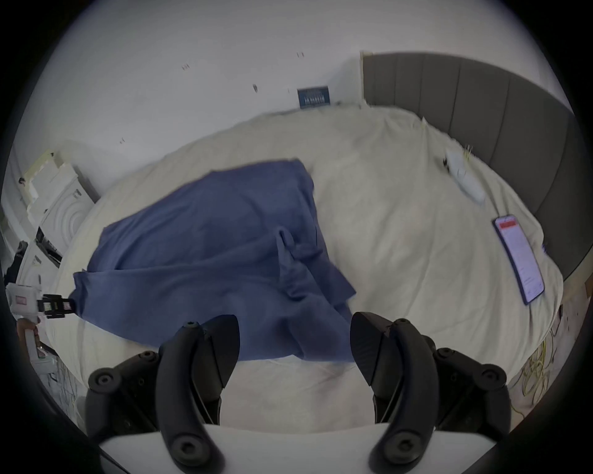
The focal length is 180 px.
[INFO] farther of the spot at pixel 315,281 and the spot at pixel 253,202: the spot at pixel 253,202
[INFO] est. distance the spot at pixel 315,281 to the spot at pixel 375,239: 96 millimetres
[INFO] lens-to-spot at pixel 149,171 distance: 650 millimetres
[INFO] distance from the spot at pixel 253,202 to the spot at pixel 344,354: 237 millimetres
[INFO] the spot at pixel 220,294 camera distance: 190 millimetres
[INFO] camera-to-spot at pixel 344,354 distance: 138 millimetres
[INFO] Euclidean the spot at pixel 316,236–the spot at pixel 220,294: 138 millimetres
[INFO] the spot at pixel 316,236 depth from viewpoint: 217 millimetres
